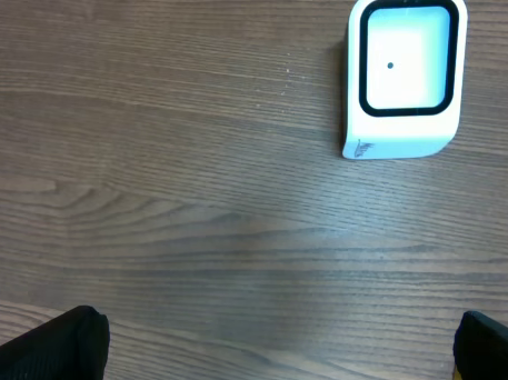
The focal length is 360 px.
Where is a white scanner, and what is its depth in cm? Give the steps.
Location: (406, 33)
Edges: (345, 77), (461, 81)
Apparent size = √((461 − 345)² + (81 − 77)²) = 116 px
True size ≈ 8.8 cm
Depth = focal length × true size / apparent size = 360 × 8.8 / 116 = 27.3 cm
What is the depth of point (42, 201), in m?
0.355
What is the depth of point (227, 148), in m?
0.351
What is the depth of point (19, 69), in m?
0.367
